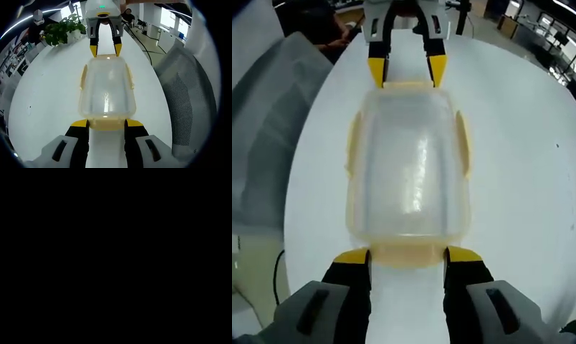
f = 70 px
Prompt: At what distance from the camera does the spot at pixel x=74, y=31 appear?
Response: 44.1 centimeters

Prompt: depth of the spot at pixel x=68, y=55
Response: 40.1 centimeters

Prompt: Range to the potted plant near x=65, y=30?
Response: 36.6 centimeters

Prompt: Along the viewing direction, how far away is the spot at pixel x=61, y=107?
Response: 20.4 centimeters

Prompt: What's the as-the-crow-flies distance from the spot at pixel x=68, y=55 to the potted plant near x=65, y=30?
Response: 23.5 centimeters

Prompt: please estimate depth for the spot at pixel x=154, y=46
Response: 205.4 centimeters

Prompt: Report the depth value at the spot at pixel x=139, y=26.
Response: 285.4 centimeters

